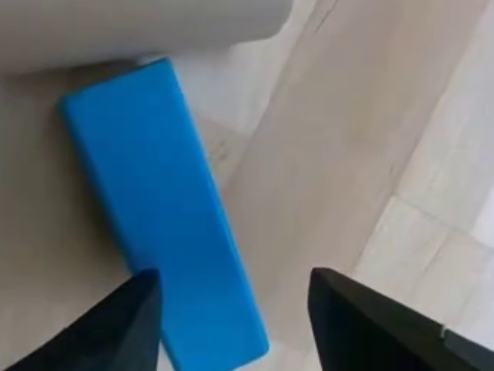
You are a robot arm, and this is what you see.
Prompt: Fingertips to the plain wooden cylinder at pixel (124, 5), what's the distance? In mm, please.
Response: 65

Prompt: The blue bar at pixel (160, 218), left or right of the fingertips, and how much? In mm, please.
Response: 15 to the left

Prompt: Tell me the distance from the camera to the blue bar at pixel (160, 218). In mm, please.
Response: 102

